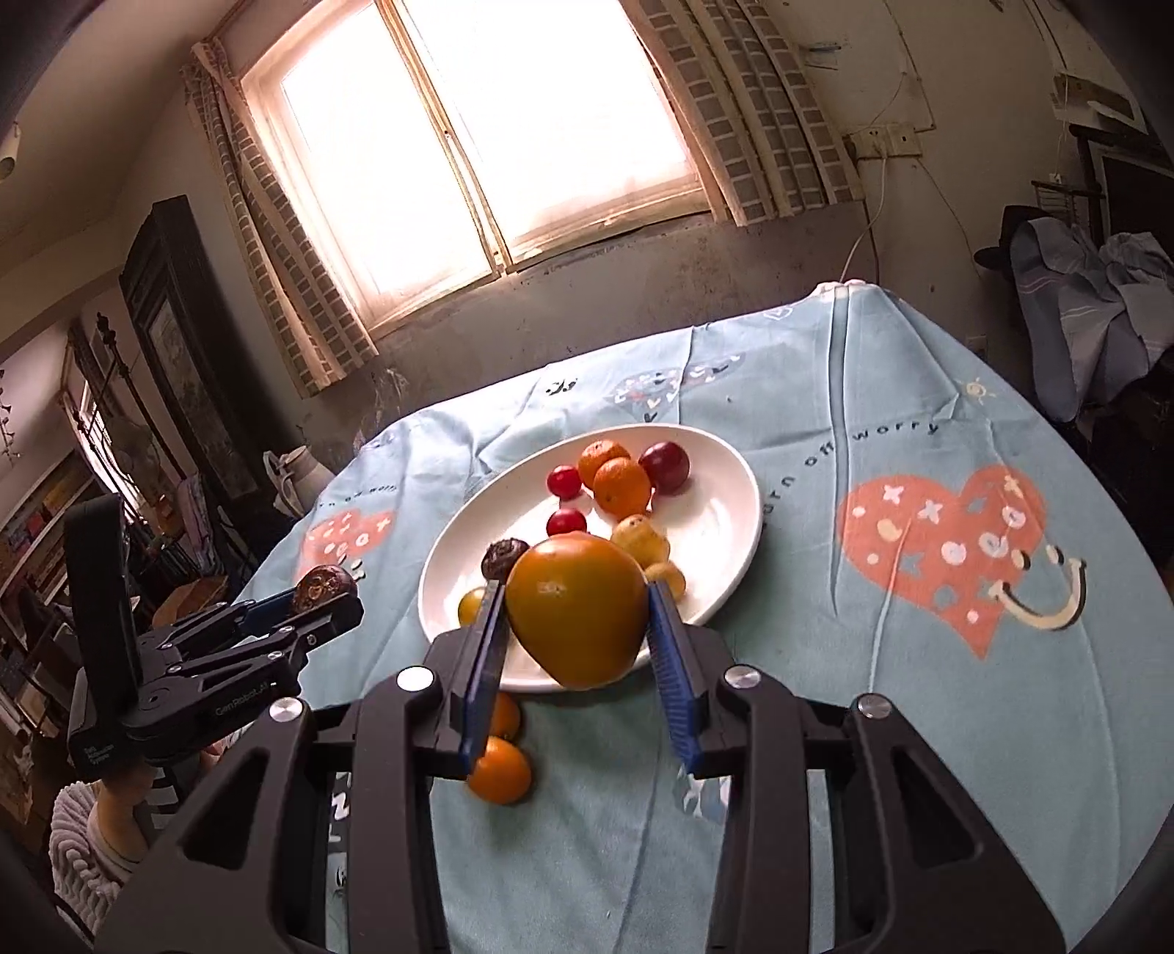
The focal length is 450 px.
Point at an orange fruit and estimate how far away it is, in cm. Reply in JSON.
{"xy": [577, 594], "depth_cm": 10.6}
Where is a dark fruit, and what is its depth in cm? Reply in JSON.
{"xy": [666, 461], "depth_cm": 33.5}
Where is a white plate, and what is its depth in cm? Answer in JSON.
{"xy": [711, 525], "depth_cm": 30.1}
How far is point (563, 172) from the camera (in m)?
0.909
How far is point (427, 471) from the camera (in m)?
0.541
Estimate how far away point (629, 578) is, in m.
0.112
